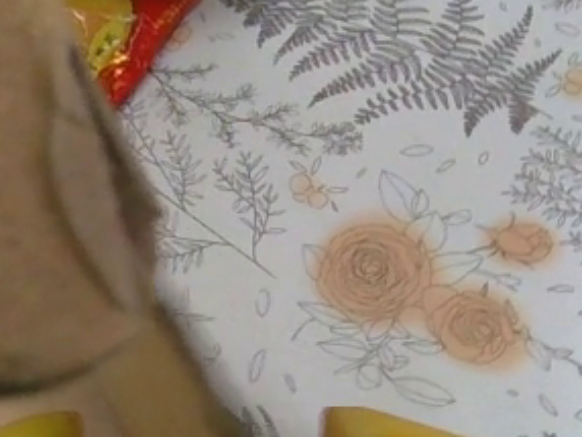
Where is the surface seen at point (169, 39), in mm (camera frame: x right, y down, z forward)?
(-59, -87, 379)

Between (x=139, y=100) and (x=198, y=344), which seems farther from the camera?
(x=139, y=100)

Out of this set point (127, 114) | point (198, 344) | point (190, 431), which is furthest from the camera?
point (127, 114)

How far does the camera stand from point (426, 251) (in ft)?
1.035

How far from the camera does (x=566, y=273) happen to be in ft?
1.006

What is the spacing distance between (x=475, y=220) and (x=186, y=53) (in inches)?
6.07

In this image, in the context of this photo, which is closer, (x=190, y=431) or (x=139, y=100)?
(x=190, y=431)

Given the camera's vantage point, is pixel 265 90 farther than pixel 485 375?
Yes

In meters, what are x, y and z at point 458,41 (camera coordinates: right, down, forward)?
(0.075, -0.080, 0.363)

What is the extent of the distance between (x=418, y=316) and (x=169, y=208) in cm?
10.9

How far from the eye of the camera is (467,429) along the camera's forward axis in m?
0.283

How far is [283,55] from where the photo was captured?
0.368 m

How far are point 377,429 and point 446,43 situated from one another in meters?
0.302

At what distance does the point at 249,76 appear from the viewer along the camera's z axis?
36.4 centimetres

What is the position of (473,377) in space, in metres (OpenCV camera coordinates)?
(0.062, 0.054, 0.291)

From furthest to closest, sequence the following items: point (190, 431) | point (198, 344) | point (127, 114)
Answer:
point (127, 114) > point (198, 344) > point (190, 431)

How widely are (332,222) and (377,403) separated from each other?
73 mm

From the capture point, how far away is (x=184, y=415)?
0.930 ft

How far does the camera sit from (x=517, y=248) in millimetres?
313

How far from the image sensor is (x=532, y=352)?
0.294 meters

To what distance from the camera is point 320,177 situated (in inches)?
13.19

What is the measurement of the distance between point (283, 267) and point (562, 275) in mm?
102

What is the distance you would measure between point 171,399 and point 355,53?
0.176 metres
